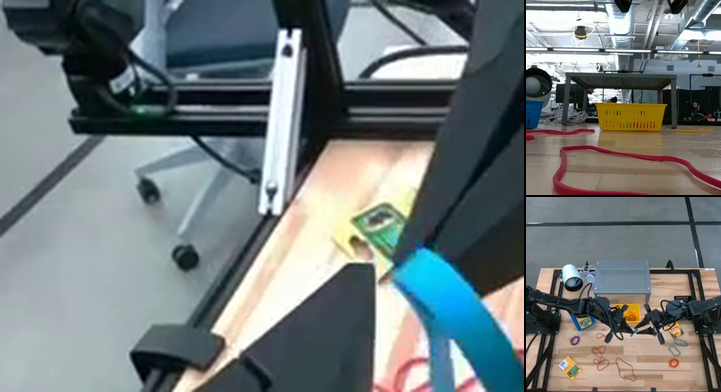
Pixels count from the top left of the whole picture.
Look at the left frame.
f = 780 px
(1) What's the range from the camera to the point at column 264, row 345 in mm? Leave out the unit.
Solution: 77
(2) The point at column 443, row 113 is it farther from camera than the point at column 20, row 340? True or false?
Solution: false
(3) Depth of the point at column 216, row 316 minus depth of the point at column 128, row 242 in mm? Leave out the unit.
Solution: -1635
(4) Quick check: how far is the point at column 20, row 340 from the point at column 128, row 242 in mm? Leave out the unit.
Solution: 375
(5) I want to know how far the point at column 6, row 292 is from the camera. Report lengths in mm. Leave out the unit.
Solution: 2137
